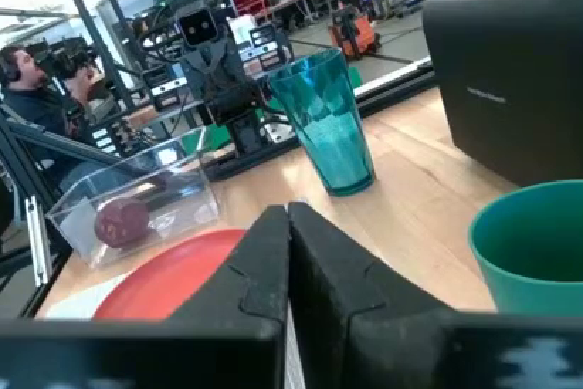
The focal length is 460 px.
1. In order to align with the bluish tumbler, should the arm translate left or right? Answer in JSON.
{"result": "right"}
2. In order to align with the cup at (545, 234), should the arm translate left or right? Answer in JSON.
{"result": "right"}
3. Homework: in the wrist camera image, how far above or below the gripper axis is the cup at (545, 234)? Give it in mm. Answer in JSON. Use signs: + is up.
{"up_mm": -67}
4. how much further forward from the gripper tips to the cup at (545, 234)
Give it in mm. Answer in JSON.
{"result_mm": 109}
